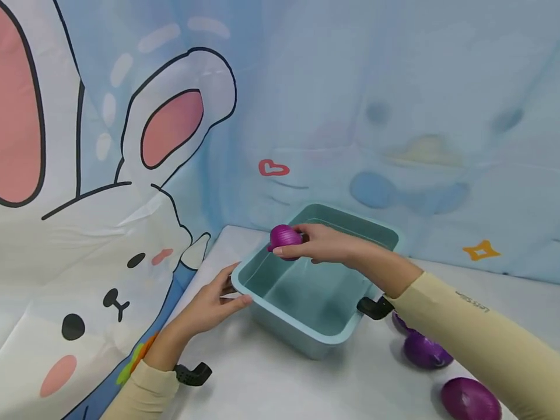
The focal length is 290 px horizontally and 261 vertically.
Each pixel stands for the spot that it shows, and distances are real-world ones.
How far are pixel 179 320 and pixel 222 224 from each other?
411mm

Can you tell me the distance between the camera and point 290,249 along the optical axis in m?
0.484

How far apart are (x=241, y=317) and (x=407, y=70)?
596 mm

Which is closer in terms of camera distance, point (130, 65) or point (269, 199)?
point (130, 65)

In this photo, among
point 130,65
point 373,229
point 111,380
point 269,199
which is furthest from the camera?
point 269,199

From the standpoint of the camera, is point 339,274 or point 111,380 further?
point 339,274

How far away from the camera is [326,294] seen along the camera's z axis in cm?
68.3

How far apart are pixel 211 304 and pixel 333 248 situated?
23.8 cm

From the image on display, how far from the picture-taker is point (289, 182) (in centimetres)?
68.4

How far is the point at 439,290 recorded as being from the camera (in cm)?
38.0

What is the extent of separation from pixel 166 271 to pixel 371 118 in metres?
0.536

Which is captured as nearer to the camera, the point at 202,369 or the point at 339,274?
the point at 202,369

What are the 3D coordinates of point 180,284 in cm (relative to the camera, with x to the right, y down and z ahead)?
(-24.5, 20.5, 67.8)

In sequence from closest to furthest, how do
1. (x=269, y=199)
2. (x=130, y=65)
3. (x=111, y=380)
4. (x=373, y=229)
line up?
(x=130, y=65)
(x=111, y=380)
(x=373, y=229)
(x=269, y=199)

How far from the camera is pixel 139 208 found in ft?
1.491

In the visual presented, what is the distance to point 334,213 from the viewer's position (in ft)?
2.301

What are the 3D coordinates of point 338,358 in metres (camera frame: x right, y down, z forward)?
(0.110, 0.320, 0.578)

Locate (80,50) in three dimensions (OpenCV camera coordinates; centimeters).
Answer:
(-23.8, -21.4, 31.3)

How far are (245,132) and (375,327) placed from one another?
542 mm

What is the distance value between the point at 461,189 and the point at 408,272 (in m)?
0.299

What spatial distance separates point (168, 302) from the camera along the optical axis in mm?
626

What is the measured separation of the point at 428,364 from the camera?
0.553 m

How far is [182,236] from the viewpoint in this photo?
613 millimetres
